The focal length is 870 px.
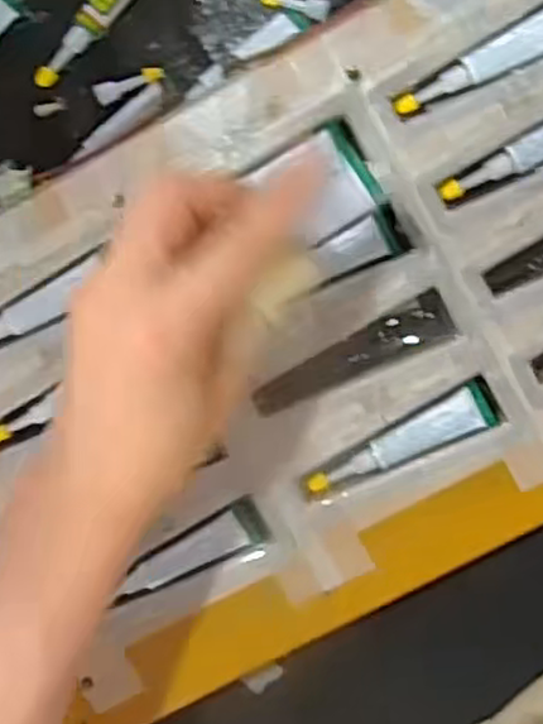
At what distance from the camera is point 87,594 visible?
0.31 m

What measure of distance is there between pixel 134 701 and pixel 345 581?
0.11 meters

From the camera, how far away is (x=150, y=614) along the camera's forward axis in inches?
15.33

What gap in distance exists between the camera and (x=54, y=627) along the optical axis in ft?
1.01

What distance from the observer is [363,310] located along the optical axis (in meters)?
0.37

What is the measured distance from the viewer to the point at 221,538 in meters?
0.39

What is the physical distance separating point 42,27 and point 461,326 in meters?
0.24

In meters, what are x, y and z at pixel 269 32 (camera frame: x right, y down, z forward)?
(-0.001, -0.151, 0.386)

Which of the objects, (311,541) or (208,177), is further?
(311,541)

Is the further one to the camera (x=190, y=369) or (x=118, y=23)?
(x=118, y=23)

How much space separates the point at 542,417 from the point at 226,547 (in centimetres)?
14.8

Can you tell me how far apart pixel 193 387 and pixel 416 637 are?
0.22m

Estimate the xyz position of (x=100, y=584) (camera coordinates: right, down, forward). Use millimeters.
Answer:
(-60, 77, 312)

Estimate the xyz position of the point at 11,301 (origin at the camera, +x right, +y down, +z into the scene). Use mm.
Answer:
(-113, -27, 383)

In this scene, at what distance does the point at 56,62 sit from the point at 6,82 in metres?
0.03

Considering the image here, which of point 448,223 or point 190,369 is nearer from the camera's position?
point 190,369

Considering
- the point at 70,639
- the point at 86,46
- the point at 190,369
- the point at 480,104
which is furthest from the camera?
the point at 86,46

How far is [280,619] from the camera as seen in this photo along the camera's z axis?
0.39 metres

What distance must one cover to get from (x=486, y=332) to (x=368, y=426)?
64 mm

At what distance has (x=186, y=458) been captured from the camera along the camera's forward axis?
30.5cm

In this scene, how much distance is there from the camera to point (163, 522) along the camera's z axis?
15.19 inches

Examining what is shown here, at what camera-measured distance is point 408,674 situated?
0.43 metres

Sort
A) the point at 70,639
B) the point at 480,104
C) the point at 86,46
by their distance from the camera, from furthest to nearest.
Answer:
the point at 86,46, the point at 480,104, the point at 70,639
